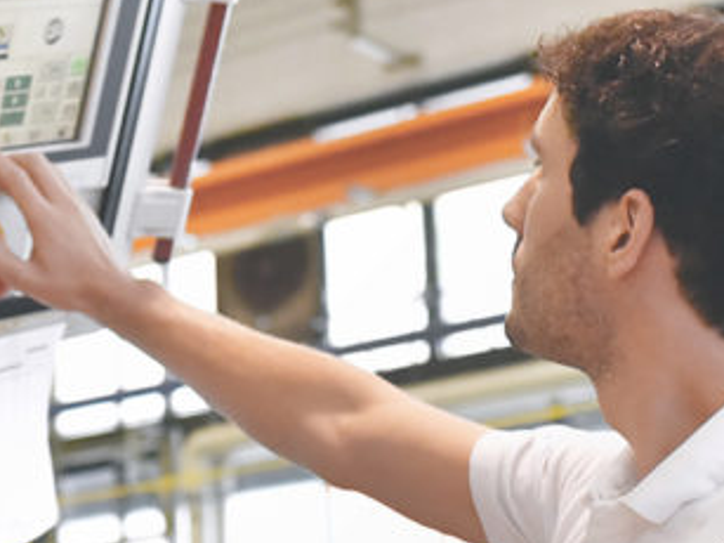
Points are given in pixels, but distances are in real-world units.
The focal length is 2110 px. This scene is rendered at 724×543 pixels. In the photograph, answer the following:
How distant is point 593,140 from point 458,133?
4.68 m

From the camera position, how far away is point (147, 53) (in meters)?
1.96

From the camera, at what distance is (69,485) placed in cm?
916

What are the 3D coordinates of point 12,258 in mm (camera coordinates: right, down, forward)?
(-318, -12, 1915)

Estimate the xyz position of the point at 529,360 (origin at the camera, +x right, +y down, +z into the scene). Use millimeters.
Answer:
(589, 312, 7475)

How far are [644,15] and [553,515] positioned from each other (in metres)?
0.49

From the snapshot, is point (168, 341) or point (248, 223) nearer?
point (168, 341)

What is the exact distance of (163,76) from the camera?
2.00 m

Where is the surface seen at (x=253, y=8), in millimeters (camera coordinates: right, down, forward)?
(-457, -1105, 8880)

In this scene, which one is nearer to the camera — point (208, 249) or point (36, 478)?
point (36, 478)

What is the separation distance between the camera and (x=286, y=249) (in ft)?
27.9

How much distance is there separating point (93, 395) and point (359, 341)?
1.40 metres

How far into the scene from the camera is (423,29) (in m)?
8.55

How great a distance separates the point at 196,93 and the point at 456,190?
15.3 ft

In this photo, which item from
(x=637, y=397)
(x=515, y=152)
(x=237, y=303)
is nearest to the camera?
(x=637, y=397)

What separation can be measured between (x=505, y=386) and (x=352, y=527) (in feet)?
4.01

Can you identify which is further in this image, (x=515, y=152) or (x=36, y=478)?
(x=515, y=152)

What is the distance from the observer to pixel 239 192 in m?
7.00

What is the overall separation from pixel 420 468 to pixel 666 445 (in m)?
0.39

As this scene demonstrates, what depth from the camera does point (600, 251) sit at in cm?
192

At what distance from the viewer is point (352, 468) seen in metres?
2.22

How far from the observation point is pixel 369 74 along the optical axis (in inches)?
349

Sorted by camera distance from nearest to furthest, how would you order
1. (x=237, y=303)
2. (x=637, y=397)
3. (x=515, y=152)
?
(x=637, y=397), (x=515, y=152), (x=237, y=303)
